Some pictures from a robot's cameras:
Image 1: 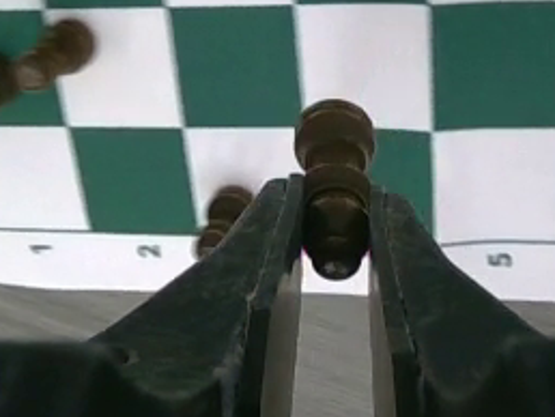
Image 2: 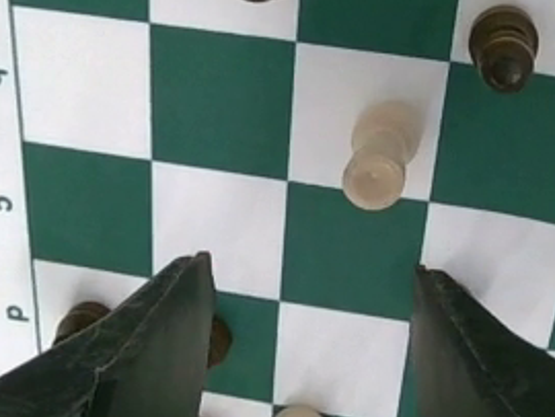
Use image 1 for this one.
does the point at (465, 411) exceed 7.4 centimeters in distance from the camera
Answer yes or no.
no
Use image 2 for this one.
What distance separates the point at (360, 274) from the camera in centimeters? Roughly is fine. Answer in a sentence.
It's roughly 22 centimeters from the lens.
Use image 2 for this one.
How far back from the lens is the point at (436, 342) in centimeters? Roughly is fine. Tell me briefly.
Looks like 11 centimeters.
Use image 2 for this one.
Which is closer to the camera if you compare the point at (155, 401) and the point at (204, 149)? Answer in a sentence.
That's the point at (155, 401).
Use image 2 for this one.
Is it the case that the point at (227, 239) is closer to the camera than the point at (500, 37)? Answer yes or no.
no
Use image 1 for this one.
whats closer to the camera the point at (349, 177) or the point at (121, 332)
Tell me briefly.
The point at (121, 332).
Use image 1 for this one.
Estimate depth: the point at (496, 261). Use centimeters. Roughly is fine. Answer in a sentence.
The camera is 25 centimeters from the point at (496, 261).
